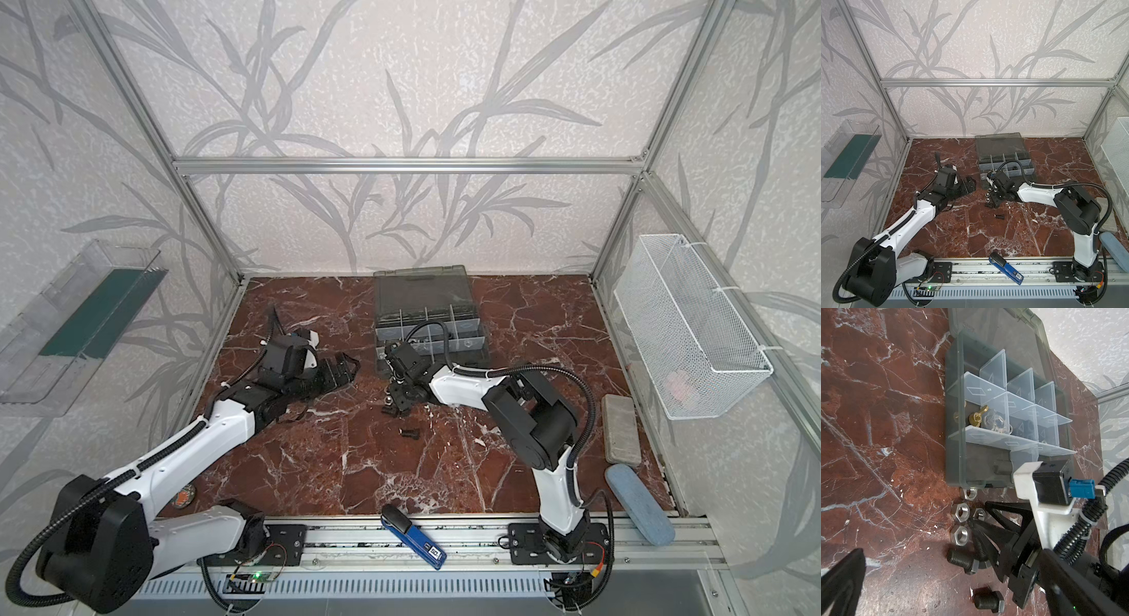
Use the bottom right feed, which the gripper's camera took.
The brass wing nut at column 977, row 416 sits 27.8 cm from the camera.
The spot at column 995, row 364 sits 27.5 cm from the camera.
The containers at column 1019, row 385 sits 32.9 cm from the camera.
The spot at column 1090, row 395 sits 69.5 cm from the camera.
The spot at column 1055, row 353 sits 57.0 cm from the camera.
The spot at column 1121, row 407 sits 72.0 cm from the camera.
